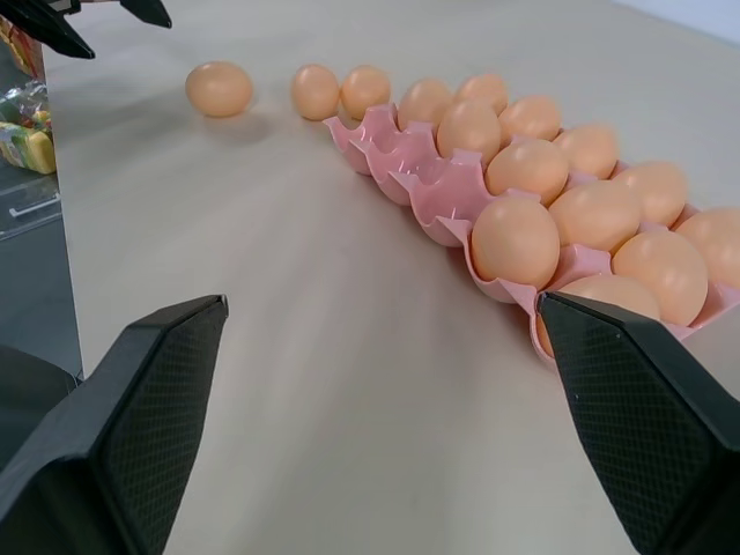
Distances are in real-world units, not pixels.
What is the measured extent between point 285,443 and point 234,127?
27.1 cm

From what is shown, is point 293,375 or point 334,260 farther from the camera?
point 334,260

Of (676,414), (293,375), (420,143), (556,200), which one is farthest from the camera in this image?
(420,143)

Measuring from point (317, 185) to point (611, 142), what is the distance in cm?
18.7

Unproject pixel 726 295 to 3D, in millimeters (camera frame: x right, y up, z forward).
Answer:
(167, -8, 207)

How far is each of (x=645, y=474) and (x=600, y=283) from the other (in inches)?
5.80

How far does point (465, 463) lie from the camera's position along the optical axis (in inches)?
6.84

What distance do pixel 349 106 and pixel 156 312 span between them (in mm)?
313

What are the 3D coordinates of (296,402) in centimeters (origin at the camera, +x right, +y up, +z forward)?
(-2.8, -5.3, 19.2)

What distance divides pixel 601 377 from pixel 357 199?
23.4 cm

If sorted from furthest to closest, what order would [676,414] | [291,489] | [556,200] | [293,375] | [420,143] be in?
1. [420,143]
2. [556,200]
3. [293,375]
4. [291,489]
5. [676,414]

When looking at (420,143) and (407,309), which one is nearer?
(407,309)

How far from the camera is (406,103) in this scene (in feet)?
1.052

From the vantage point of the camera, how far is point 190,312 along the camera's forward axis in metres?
0.084

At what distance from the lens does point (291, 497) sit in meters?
0.163

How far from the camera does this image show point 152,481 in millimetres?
65

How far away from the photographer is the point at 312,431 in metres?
0.183

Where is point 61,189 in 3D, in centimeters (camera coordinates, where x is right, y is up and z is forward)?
(-19.6, 5.8, 29.5)

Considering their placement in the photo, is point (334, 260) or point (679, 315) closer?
point (679, 315)

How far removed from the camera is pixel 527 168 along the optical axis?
25.2 cm

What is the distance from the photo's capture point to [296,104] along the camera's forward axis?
36.3 cm

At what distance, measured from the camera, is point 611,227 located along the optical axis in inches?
8.81

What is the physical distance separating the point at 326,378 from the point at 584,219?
0.150 meters
